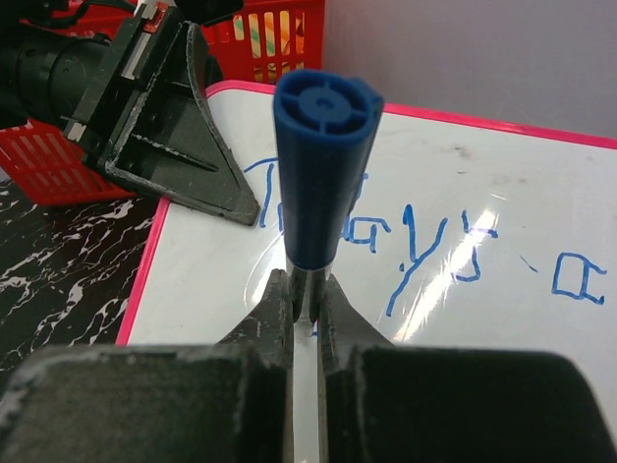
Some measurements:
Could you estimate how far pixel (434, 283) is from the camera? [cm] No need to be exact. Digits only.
20
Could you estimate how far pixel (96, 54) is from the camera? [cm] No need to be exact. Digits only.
22
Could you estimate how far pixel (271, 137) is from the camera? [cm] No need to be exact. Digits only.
22
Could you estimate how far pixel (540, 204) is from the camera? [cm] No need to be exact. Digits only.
20
